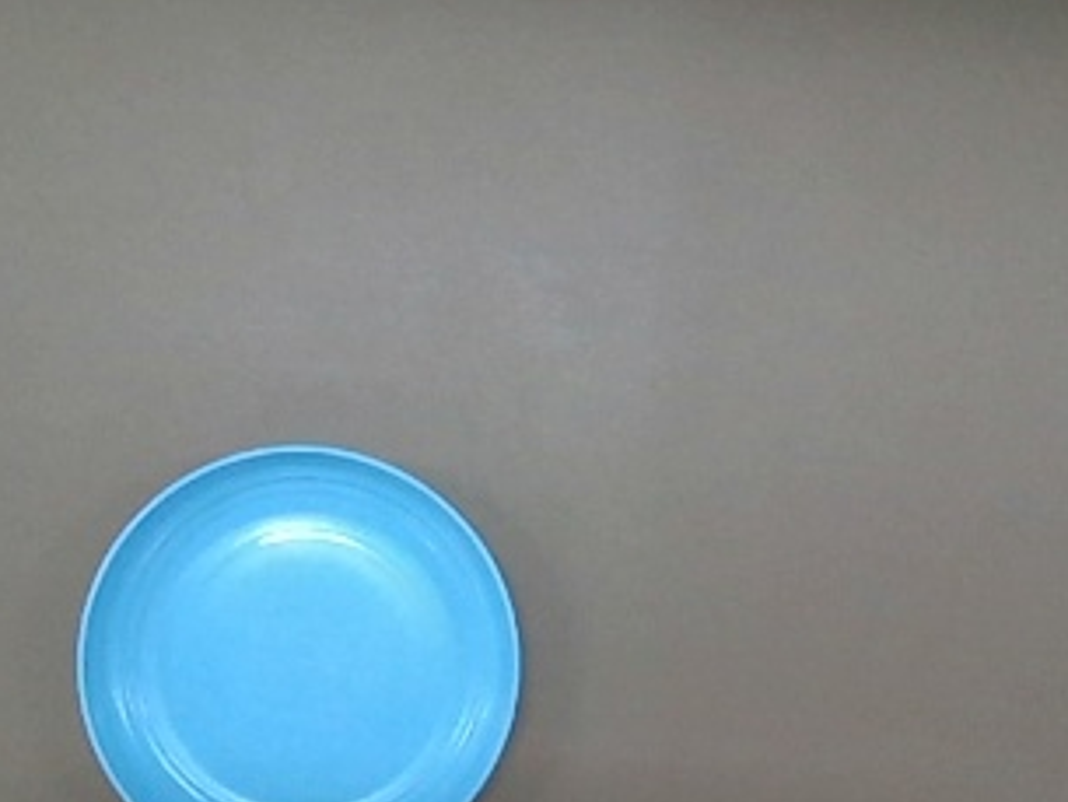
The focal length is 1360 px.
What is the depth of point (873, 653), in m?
0.647
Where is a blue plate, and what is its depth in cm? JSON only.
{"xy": [299, 667], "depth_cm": 62.8}
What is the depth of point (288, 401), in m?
0.632
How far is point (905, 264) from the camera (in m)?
0.646
